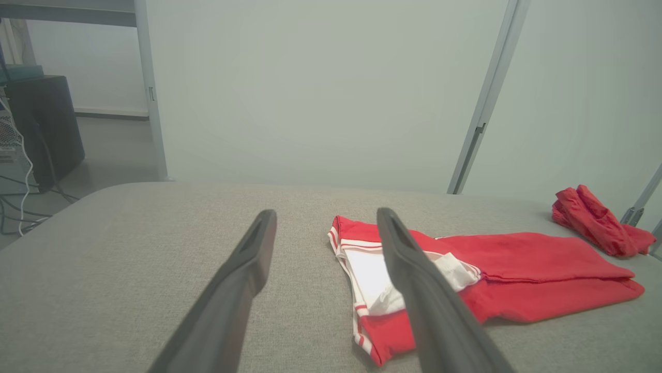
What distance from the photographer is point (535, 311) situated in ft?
0.880

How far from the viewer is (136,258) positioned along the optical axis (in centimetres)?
28.1

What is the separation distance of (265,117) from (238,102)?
0.082 metres

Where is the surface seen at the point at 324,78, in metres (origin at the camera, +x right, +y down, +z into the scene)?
(-0.018, -0.338, 0.708)

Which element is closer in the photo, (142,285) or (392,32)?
(142,285)

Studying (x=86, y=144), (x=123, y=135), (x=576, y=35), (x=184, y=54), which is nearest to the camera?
(x=184, y=54)

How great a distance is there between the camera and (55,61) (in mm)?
1930

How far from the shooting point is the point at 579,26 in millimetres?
715

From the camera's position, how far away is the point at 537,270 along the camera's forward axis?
32.0cm

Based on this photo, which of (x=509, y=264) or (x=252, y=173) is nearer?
(x=509, y=264)

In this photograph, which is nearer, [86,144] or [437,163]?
[437,163]

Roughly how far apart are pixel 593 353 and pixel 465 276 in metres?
0.156

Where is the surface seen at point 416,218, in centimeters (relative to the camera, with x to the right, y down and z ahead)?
(14.7, 3.4, 43.3)

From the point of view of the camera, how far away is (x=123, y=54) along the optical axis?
1991 mm

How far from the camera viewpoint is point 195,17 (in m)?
0.605

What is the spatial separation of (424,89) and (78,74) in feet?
9.142

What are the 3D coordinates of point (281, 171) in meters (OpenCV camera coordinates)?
(-0.159, -0.088, 0.815)

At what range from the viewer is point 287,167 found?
0.812m

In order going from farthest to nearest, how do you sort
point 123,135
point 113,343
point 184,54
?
point 123,135 → point 184,54 → point 113,343

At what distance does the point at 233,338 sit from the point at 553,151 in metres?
1.213

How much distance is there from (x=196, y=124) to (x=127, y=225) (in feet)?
1.552

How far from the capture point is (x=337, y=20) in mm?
649

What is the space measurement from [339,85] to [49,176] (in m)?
1.234
